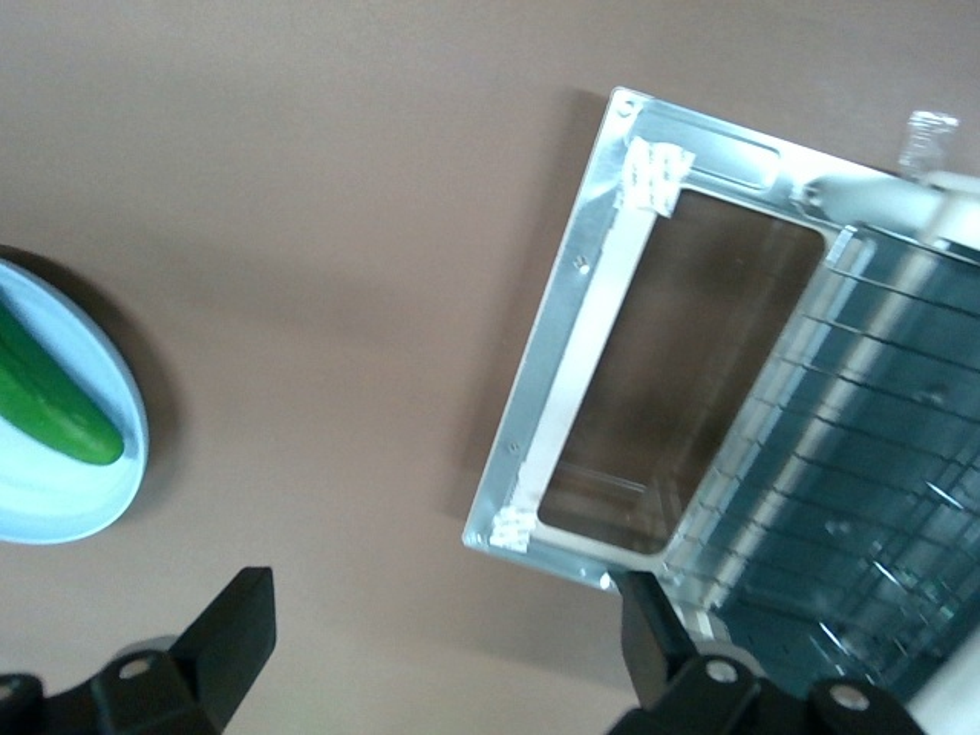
- gripper to the plate seen at (63, 489): go left or go right? Tell me briefly.
- Left, no doubt.
- Range to the plate seen at (63, 489)? Give it in meters. Round it. Tell me briefly.
- Approximately 0.44 m.
